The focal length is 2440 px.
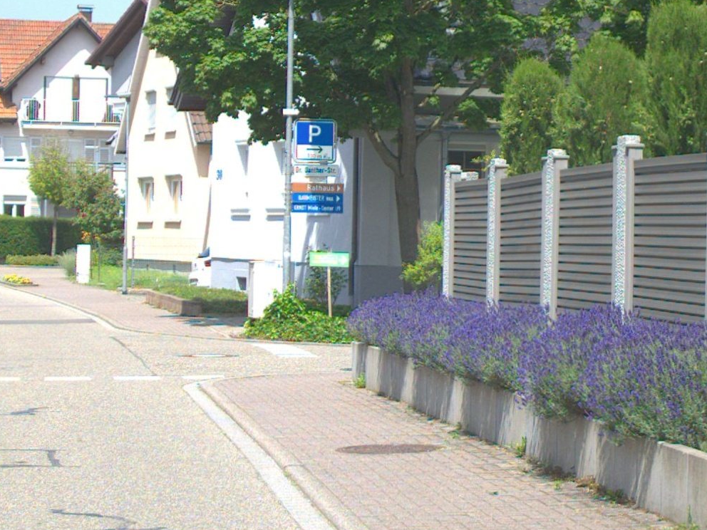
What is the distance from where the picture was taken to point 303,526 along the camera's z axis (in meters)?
13.2

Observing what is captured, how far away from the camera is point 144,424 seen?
20.3m

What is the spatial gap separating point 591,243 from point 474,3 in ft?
64.7

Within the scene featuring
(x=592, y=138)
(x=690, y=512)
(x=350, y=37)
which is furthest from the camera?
(x=350, y=37)

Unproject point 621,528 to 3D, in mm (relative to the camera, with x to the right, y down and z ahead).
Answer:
(1397, 1366, 12784)

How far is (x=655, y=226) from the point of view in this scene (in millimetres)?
16125

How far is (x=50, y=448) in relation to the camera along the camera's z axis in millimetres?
17762

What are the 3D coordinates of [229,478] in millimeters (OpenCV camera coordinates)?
(-809, 1388, 15989)

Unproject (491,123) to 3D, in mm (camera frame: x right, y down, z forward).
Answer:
(2244, -2293, 39956)

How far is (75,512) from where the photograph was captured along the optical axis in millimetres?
13908

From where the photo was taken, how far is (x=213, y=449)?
1793cm

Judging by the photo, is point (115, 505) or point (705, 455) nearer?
point (705, 455)

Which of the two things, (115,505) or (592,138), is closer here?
(115,505)

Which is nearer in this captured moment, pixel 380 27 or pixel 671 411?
pixel 671 411

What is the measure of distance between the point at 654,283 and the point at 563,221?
285 cm

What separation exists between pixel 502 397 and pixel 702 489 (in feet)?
18.1

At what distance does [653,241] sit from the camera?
636 inches

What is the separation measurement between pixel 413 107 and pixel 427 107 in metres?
0.94

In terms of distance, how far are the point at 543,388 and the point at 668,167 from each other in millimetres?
1948

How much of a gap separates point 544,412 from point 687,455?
2.31 m

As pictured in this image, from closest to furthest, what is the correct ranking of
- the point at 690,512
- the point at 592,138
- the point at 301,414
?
the point at 690,512, the point at 592,138, the point at 301,414

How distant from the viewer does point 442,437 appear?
1847cm

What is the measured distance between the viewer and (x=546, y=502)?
14.0m
